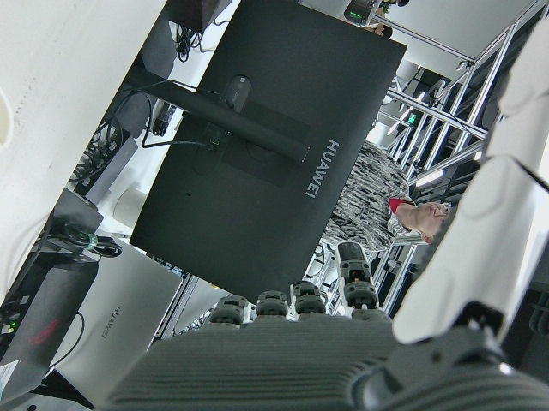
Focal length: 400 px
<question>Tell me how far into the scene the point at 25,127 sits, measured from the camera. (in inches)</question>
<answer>It's about 16.0 inches away.</answer>
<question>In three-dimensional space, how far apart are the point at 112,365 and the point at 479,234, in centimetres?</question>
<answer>About 89.4 centimetres apart.</answer>
